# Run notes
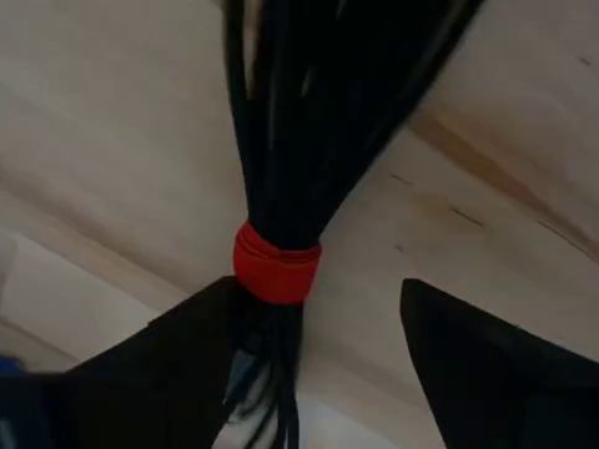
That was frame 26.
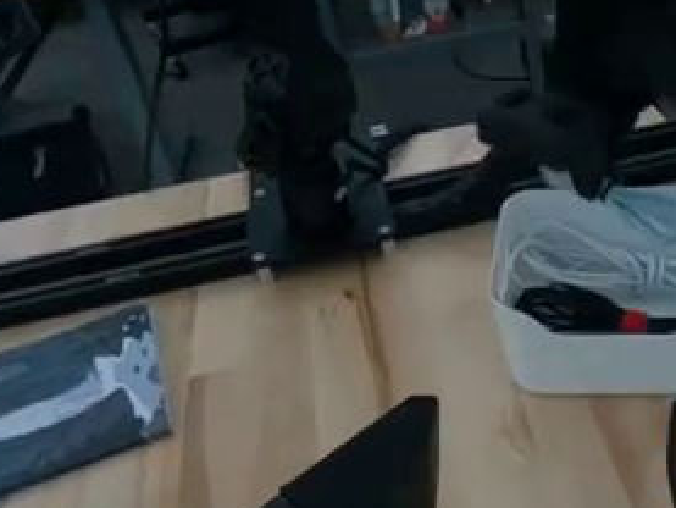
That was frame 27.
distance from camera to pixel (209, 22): 366 centimetres
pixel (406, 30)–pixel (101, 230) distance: 177 centimetres
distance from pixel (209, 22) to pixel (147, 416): 329 centimetres
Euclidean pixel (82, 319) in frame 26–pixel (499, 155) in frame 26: 15 centimetres
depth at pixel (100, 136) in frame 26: 11 centimetres
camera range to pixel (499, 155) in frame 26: 10 centimetres
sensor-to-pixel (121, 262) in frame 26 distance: 13 centimetres
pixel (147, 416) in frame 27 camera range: 59 centimetres
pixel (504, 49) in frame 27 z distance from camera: 296 centimetres
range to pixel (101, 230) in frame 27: 83 centimetres
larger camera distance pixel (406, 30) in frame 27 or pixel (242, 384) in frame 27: pixel (406, 30) in frame 27
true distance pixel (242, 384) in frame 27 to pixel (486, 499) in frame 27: 21 centimetres
